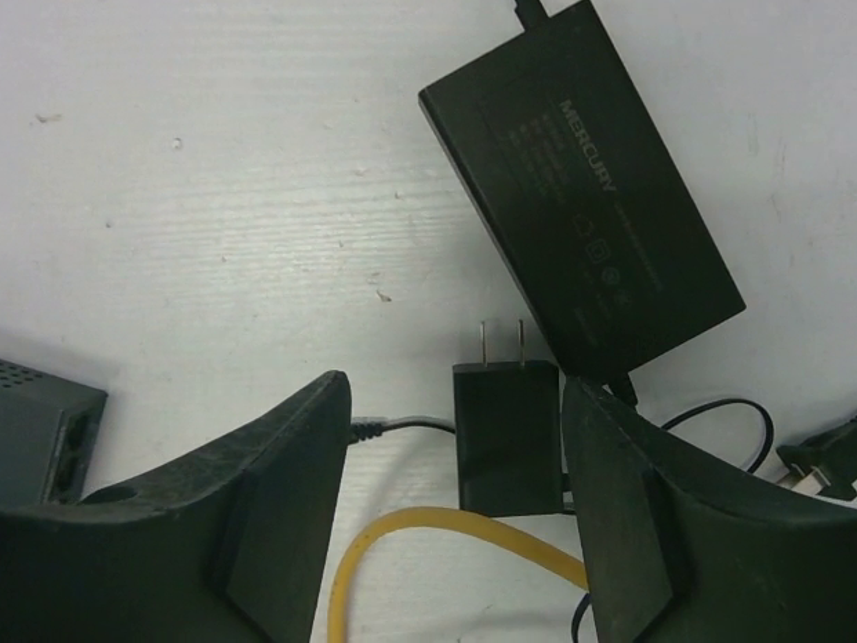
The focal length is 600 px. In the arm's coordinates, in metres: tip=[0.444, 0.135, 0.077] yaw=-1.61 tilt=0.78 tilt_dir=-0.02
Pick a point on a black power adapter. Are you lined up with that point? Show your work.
Black power adapter: at (537, 115)
Going straight down, the gripper lands at: (460, 343)
Offset right in the image: about 0.022 m
Offset up in the image: about 0.074 m
Image right, in the arm's axes = (cos(yaw), sin(yaw)) = (cos(-1.61), sin(-1.61)) = (-0.039, -0.999)
Image up, in the arm's axes = (-sin(yaw), cos(yaw)) = (0.999, -0.039)
Move = offset right * image right + offset up * image up = 0.022 * (-0.039, -0.999) + 0.074 * (0.999, -0.039) = (0.073, -0.025) m
Goal = tip + move = (0.444, 0.135) + (0.073, -0.025) = (0.517, 0.110) m
Distance to move = sqrt(0.073^2 + (-0.025)^2) = 0.077 m
Lined up (within 0.02 m)? 0.077 >= 0.02, so no
